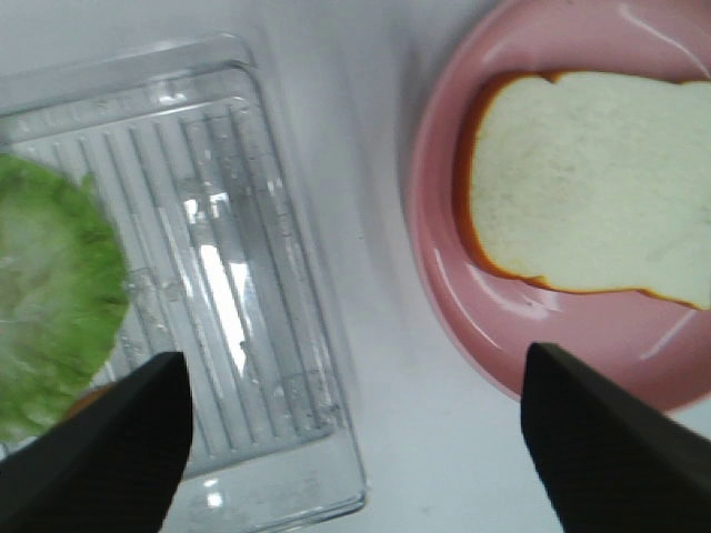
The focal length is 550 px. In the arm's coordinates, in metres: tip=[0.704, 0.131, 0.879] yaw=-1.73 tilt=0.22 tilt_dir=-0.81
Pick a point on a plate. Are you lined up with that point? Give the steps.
Plate: at (648, 343)
Spot straight below the gripper: (306, 251)
Error right in the picture ≈ 0.179 m
Error up in the picture ≈ -0.049 m
Picture right, in the arm's axes = (cos(yaw), sin(yaw)) = (cos(-1.73), sin(-1.73)) = (-0.159, -0.987)
Picture up, in the arm's axes = (-sin(yaw), cos(yaw)) = (0.987, -0.159)
Move = error right × picture right + error up × picture up = 0.179 × (-0.159, -0.987) + (-0.049) × (0.987, -0.159) = (-0.077, -0.169) m
Target = tip + move = (0.704, 0.131) + (-0.077, -0.169) = (0.627, -0.038) m
Length of the move = √((-0.077)² + (-0.169)²) = 0.186 m
Lined up (within 0.02 m)? 0.186 ≥ 0.02, so no
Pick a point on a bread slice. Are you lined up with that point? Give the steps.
Bread slice: at (583, 188)
Spot straight below the gripper: (306, 251)
Error right in the picture ≈ 0.124 m
Error up in the picture ≈ 0.033 m
Picture right, in the arm's axes = (cos(yaw), sin(yaw)) = (cos(-1.73), sin(-1.73)) = (-0.159, -0.987)
Picture up, in the arm's axes = (-sin(yaw), cos(yaw)) = (0.987, -0.159)
Move = error right × picture right + error up × picture up = 0.124 × (-0.159, -0.987) + 0.033 × (0.987, -0.159) = (0.013, -0.128) m
Target = tip + move = (0.704, 0.131) + (0.013, -0.128) = (0.717, 0.003) m
Length of the move = √(0.013² + (-0.128)²) = 0.129 m
Lined up (within 0.02 m)? 0.129 ≥ 0.02, so no
